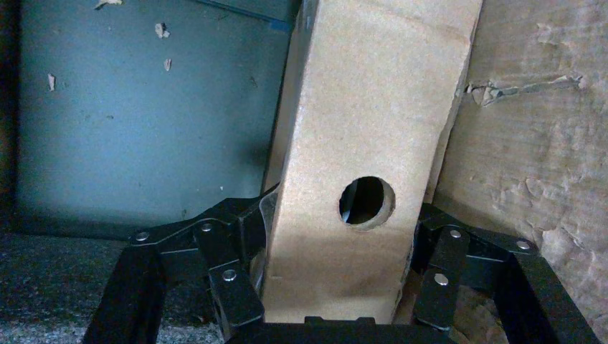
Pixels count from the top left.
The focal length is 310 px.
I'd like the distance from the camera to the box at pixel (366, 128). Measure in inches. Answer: about 4.3in
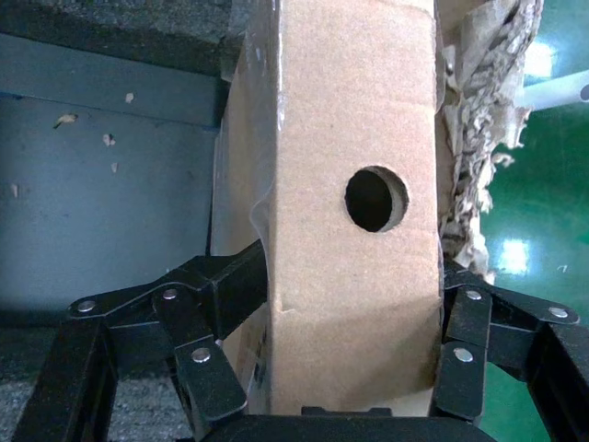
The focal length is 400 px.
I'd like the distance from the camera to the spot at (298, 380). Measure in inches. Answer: about 4.1in
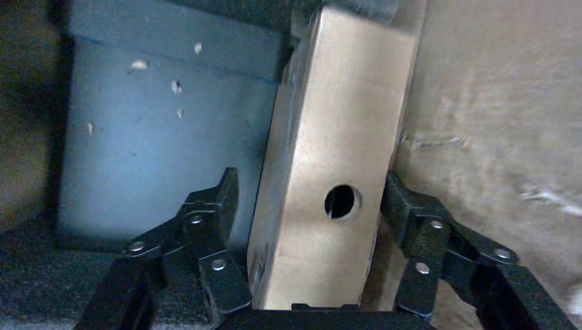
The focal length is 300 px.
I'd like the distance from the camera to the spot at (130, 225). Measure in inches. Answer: about 11.2in
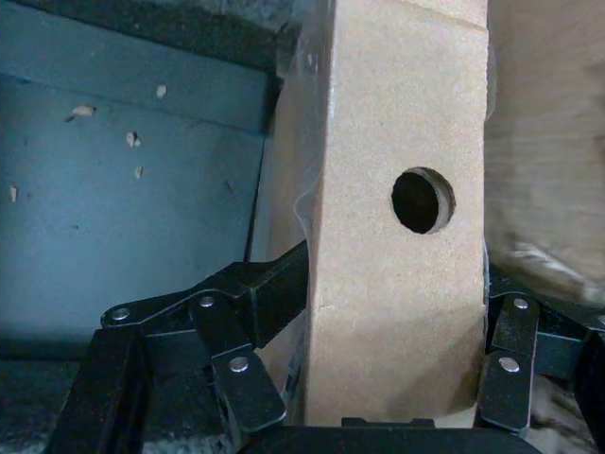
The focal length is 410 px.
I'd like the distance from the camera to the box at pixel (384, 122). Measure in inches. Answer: about 4.3in
